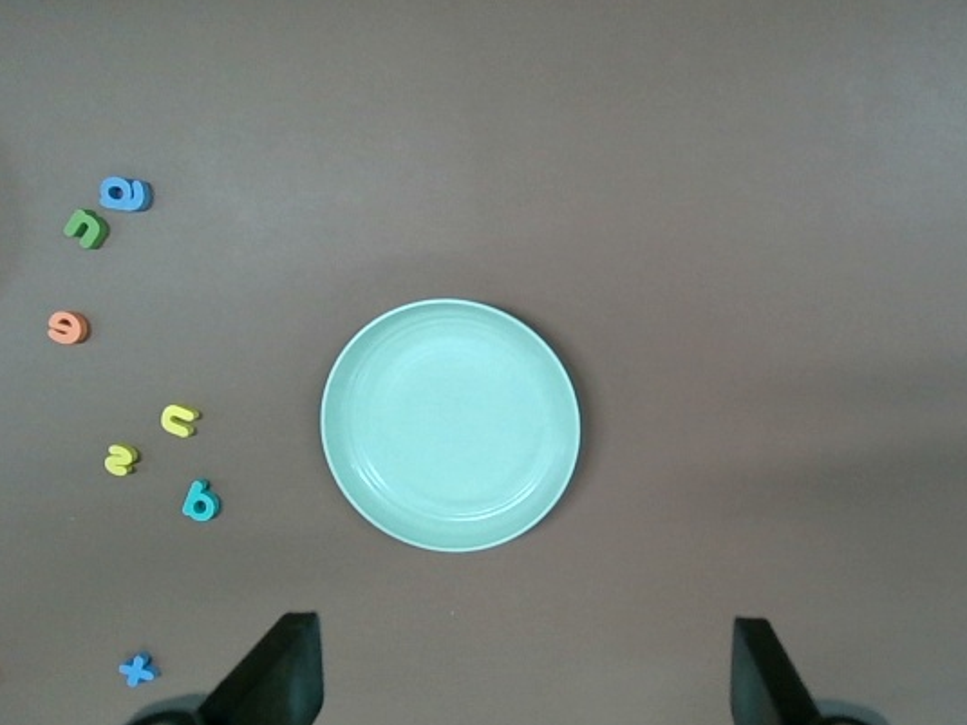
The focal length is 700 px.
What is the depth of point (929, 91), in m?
0.51
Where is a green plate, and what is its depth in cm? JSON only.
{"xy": [452, 425], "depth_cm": 55.5}
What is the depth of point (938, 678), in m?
0.59
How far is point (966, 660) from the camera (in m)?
0.58
